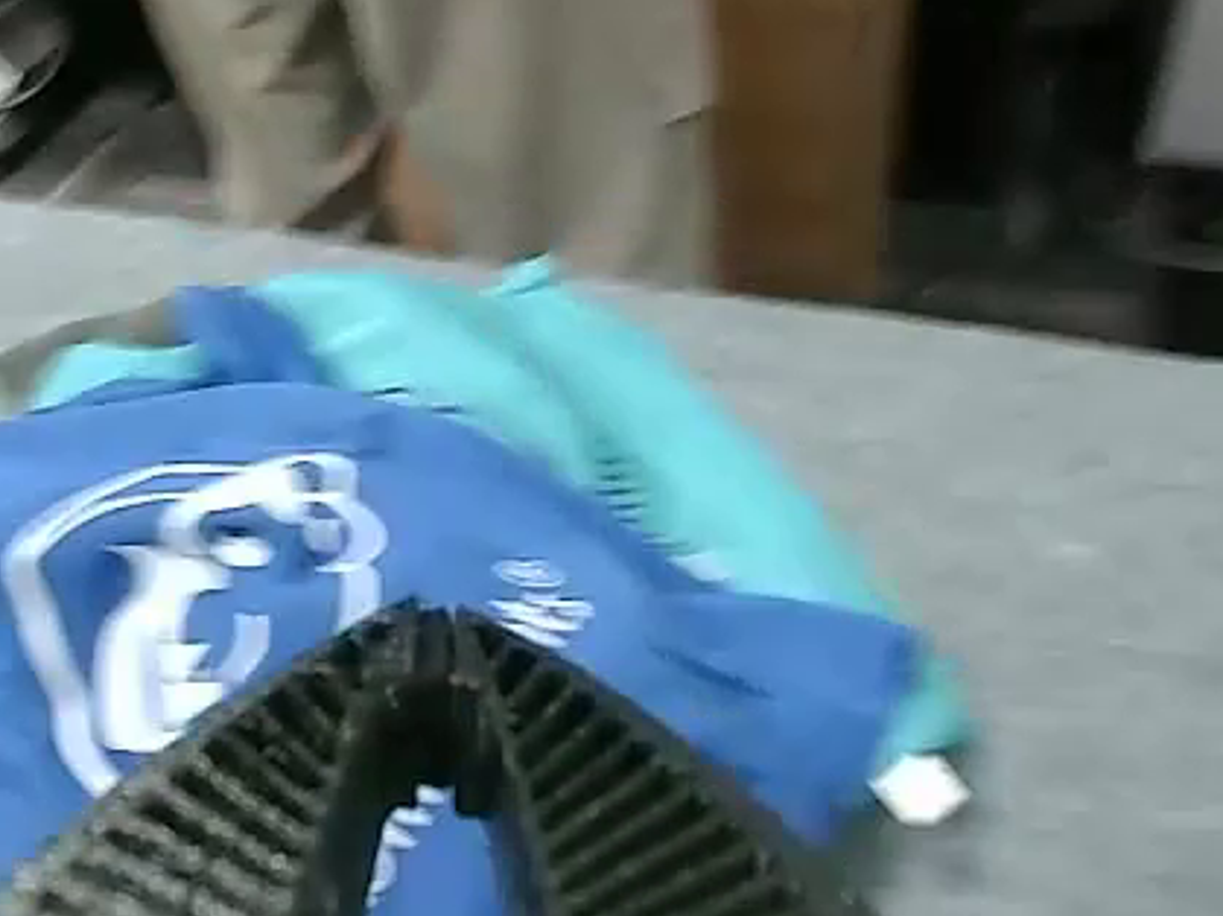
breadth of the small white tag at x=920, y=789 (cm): 2.0
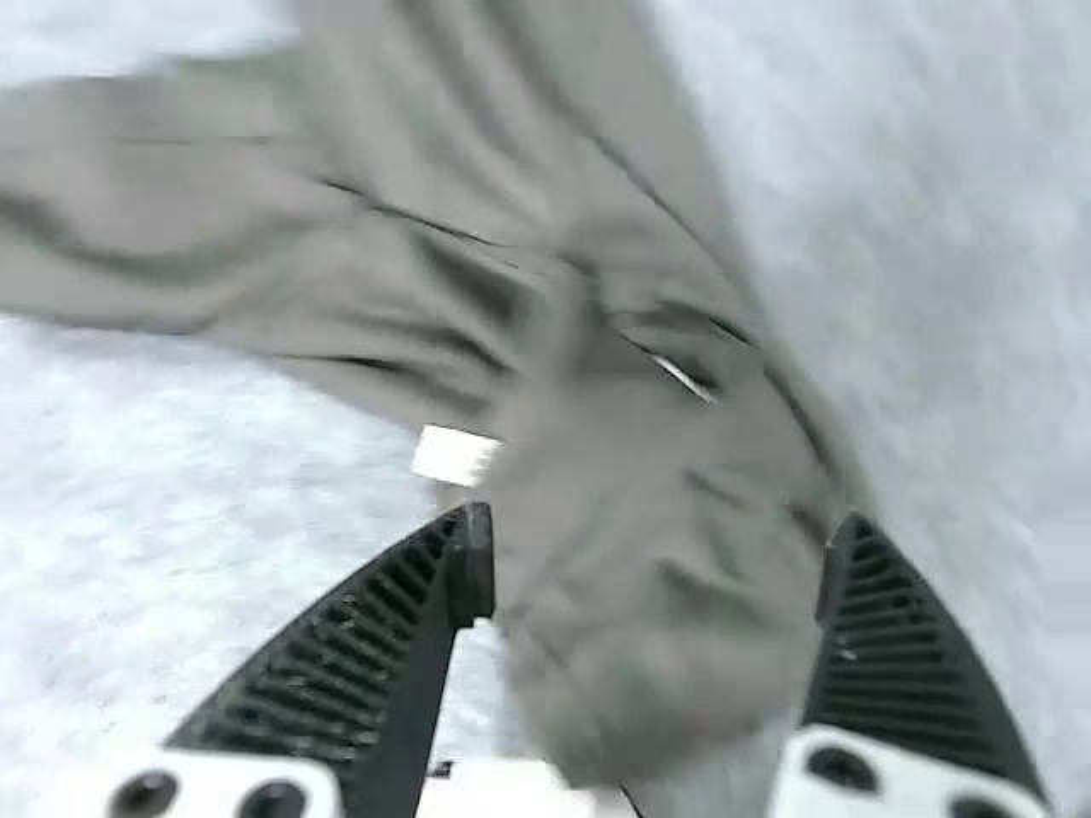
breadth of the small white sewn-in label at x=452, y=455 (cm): 2.3
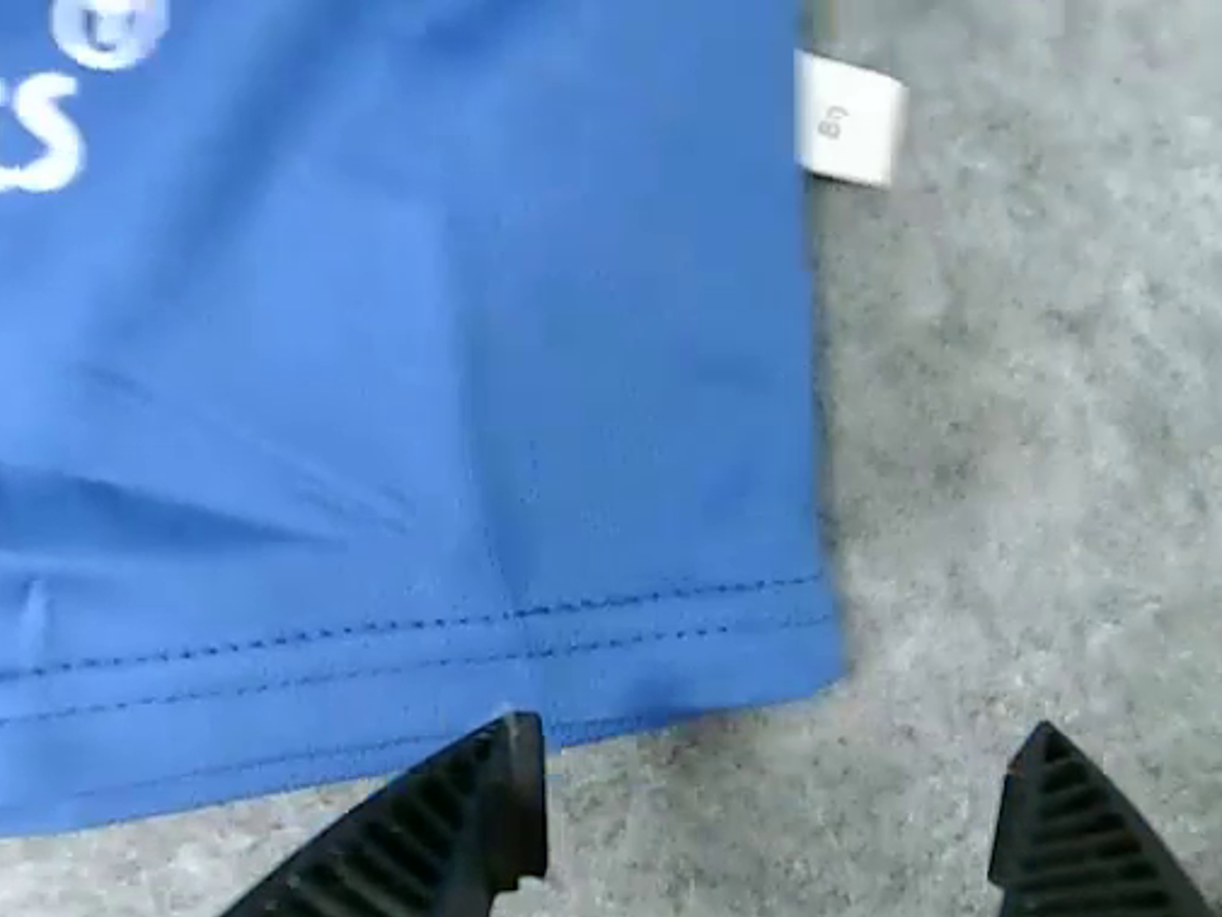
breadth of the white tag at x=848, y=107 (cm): 1.5
